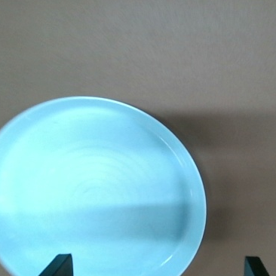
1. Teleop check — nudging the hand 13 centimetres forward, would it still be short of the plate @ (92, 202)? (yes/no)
No.
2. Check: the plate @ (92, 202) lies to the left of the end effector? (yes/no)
Yes.
